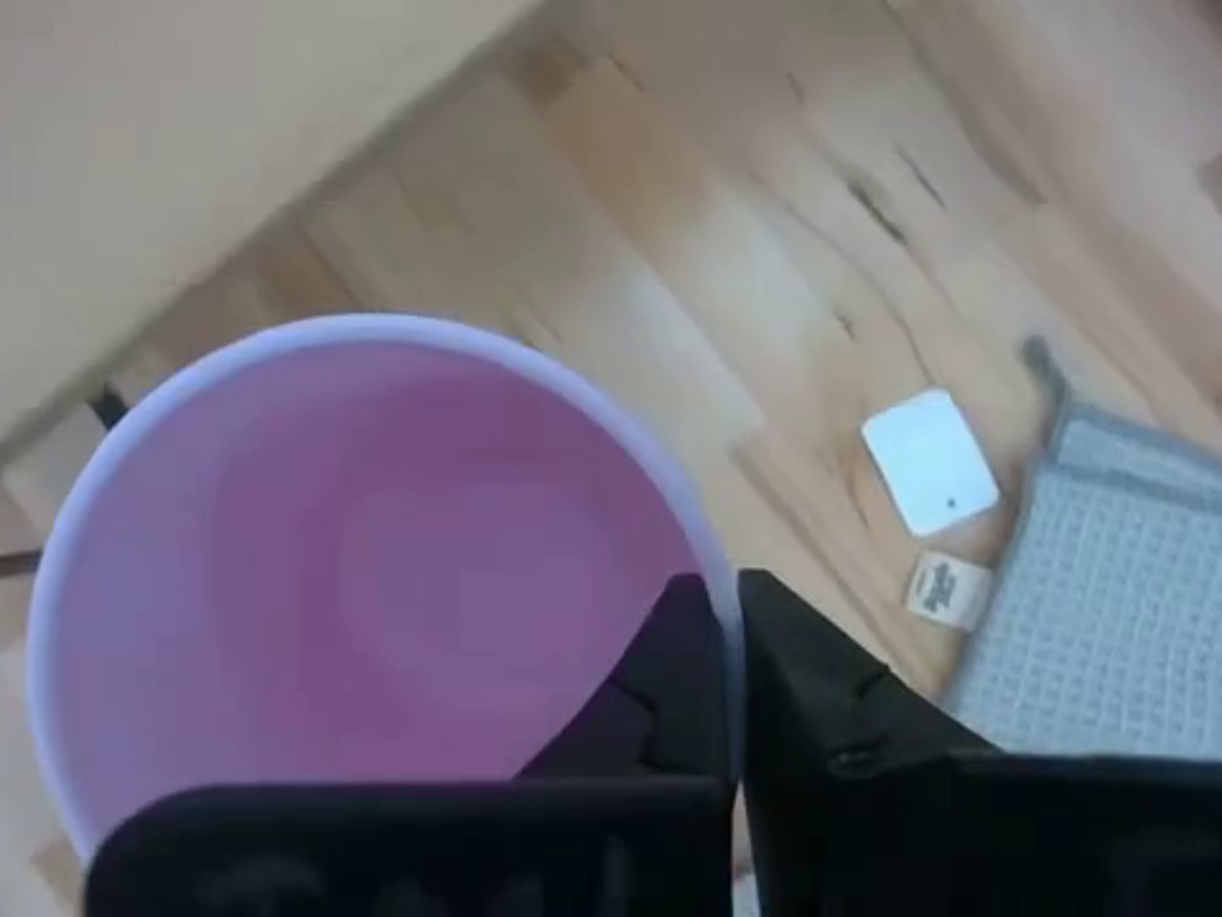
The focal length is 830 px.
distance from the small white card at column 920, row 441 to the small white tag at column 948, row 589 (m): 0.056
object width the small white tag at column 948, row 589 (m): 0.028
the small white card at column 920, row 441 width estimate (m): 0.037
